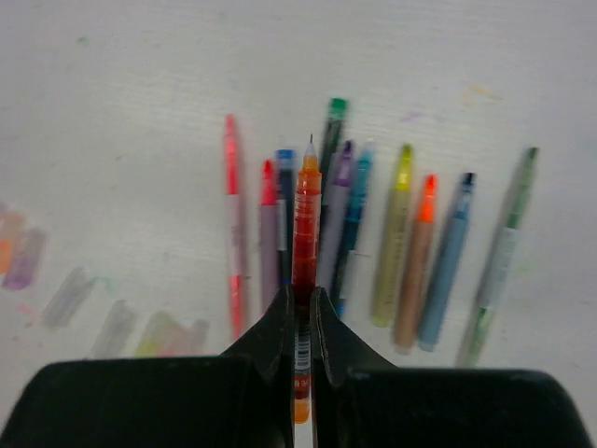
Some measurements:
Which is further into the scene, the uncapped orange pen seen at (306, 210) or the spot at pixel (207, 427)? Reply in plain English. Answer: That would be the uncapped orange pen seen at (306, 210).
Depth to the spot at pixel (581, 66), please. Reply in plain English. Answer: Maybe 19.1 cm.
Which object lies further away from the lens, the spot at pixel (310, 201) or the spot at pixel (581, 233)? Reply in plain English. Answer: Looks like the spot at pixel (581, 233).
